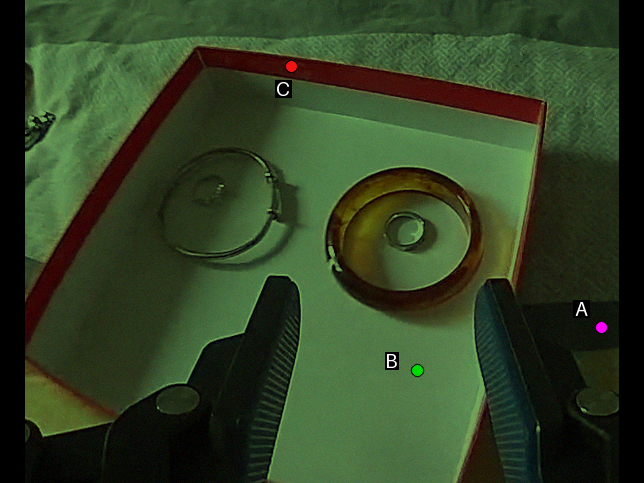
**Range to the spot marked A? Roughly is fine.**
23 centimeters

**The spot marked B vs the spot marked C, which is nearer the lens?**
The spot marked B

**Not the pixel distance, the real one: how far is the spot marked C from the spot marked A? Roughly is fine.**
21 centimeters

